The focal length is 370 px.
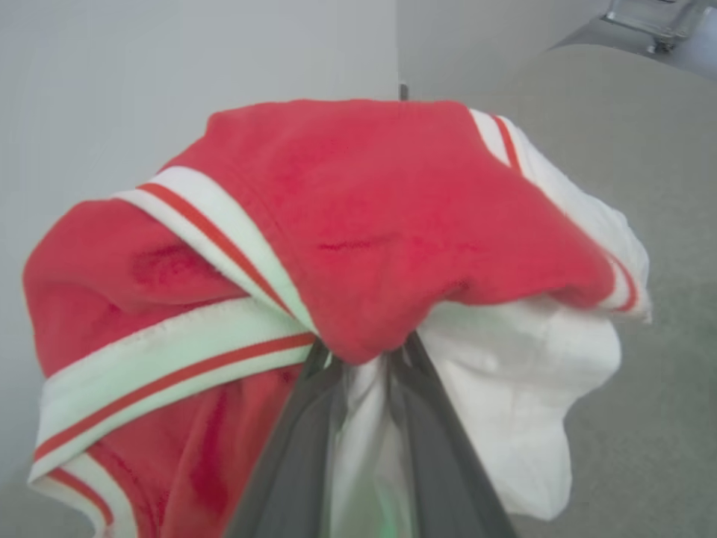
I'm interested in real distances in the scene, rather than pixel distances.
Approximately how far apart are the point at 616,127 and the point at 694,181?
0.115 metres

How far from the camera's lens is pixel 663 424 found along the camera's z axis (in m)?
0.236

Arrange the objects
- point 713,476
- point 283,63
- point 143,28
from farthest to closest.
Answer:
point 283,63, point 143,28, point 713,476

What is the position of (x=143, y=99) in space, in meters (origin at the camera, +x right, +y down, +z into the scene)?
(-0.180, -0.142, 0.306)

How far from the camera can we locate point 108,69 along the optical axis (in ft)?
0.911

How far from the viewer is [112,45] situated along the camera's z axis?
0.269m

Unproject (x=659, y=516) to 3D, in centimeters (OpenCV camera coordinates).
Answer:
(18.1, 15.0, 20.9)

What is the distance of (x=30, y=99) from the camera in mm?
261

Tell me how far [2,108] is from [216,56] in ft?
0.526

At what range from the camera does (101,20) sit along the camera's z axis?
0.839ft

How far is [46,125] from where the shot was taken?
27.8cm

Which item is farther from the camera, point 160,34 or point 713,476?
point 160,34

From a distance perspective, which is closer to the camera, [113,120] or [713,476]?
[713,476]

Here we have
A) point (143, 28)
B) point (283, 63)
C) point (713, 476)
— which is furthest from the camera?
point (283, 63)

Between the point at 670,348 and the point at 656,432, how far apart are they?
6.7 cm

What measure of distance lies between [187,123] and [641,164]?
477 mm

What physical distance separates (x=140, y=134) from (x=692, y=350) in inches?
18.93

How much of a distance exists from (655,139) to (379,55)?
0.344 metres

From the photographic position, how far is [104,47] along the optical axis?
267 mm

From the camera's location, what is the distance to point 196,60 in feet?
1.017

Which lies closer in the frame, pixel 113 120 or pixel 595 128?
pixel 113 120

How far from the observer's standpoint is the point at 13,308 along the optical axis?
343mm

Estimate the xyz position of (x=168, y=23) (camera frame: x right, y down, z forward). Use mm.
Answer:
(-149, -192, 280)
